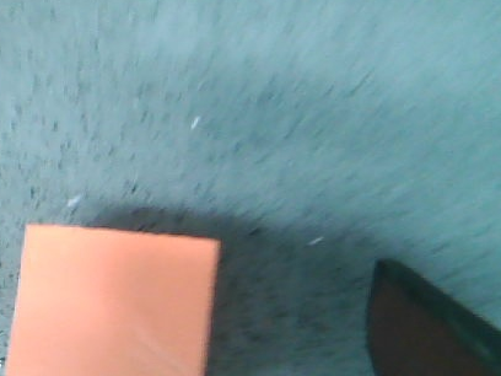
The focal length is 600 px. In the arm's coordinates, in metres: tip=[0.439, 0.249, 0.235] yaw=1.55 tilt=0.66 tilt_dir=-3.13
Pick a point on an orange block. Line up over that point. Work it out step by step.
Orange block: at (111, 337)
Spot straight below the gripper: (194, 318)
Error right in the picture ≈ -0.024 m
Error up in the picture ≈ -0.004 m
Picture right, in the arm's axes = (cos(yaw), sin(yaw)) = (cos(1.55), sin(1.55)) = (0.021, 1.000)
Picture up, in the arm's axes = (-sin(yaw), cos(yaw)) = (-1.000, 0.021)
Move = error right × picture right + error up × picture up = -0.024 × (0.021, 1.000) + (-0.004) × (-1.000, 0.021) = (0.003, -0.024) m
Goal = tip + move = (0.439, 0.249) + (0.003, -0.024) = (0.442, 0.225) m
Length of the move = √(0.003² + (-0.024)²) = 0.024 m
Lined up before the move (within 0.02 m)? 0.024 ≥ 0.02, so no
